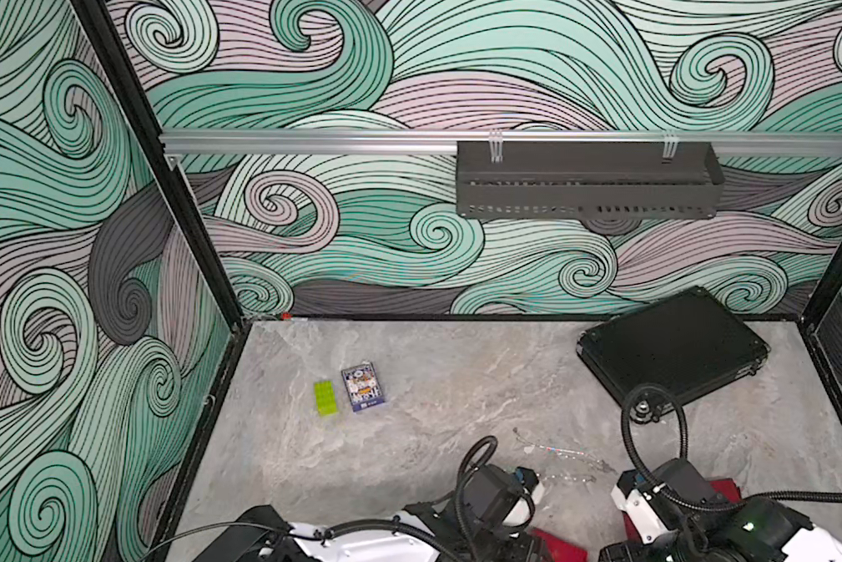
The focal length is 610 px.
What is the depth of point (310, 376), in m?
1.140
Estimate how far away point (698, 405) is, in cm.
109.8
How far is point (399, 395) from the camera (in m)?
1.117
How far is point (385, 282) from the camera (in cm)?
123.3
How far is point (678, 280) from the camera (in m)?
1.217
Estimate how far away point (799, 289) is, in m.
1.230
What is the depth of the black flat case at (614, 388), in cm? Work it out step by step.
Endpoints: (577, 354), (650, 422)
Actual size ≈ 18.7 cm
Apparent size = sqrt((650 - 577)^2 + (422 - 354)^2) = 100 px
Distance = focal length * actual size / apparent size = 610 * 18.7 / 100 = 114.1 cm
